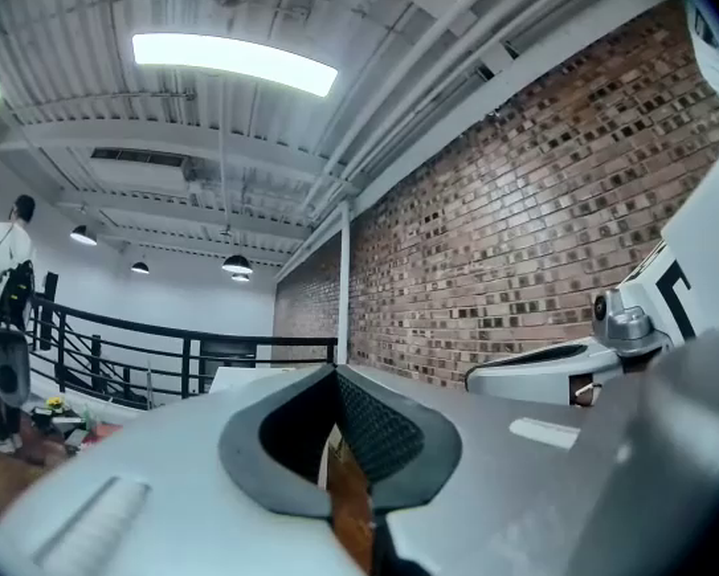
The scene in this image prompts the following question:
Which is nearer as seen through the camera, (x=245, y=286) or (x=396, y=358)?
(x=396, y=358)

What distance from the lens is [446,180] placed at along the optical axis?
4.121 ft

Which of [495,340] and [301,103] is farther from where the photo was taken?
[301,103]

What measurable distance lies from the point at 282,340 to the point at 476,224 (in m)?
1.902

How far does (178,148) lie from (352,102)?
1.805 metres

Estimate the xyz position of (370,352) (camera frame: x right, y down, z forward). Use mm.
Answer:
(104, 608, 1849)

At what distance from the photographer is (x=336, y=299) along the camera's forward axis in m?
2.563

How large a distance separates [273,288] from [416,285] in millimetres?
5983

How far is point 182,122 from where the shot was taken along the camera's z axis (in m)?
1.185

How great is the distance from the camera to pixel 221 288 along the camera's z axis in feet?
17.930

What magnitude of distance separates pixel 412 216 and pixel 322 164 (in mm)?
1315

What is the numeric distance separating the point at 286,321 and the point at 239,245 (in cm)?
253.5

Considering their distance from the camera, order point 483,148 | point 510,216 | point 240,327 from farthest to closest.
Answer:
point 240,327 > point 483,148 > point 510,216

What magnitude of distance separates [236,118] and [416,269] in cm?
225.6

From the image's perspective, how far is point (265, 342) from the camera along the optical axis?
1.813 m

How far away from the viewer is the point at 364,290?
204.3 cm

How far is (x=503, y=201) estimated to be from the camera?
36.59 inches

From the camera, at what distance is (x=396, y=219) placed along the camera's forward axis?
1708 mm

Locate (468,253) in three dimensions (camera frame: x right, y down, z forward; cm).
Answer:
(64.9, -19.5, 112.4)

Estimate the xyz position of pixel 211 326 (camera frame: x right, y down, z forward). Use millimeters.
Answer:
(-4538, 1284, 5196)

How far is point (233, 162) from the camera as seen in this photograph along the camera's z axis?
1.602m

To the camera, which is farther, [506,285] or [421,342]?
[421,342]

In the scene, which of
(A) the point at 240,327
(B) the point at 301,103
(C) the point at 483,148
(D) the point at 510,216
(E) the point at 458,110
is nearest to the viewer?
(D) the point at 510,216
